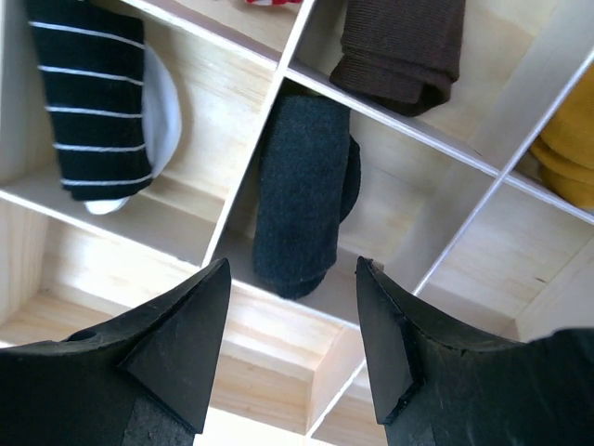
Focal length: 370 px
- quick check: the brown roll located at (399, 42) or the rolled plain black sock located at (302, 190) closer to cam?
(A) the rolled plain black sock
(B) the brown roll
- B
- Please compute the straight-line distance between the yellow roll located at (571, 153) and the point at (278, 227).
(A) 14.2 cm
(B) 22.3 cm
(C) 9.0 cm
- A
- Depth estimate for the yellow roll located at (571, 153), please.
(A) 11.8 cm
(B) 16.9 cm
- B
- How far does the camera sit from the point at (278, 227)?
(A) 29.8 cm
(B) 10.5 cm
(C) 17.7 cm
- C
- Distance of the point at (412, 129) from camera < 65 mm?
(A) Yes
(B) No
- B
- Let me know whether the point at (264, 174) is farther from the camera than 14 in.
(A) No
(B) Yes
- A
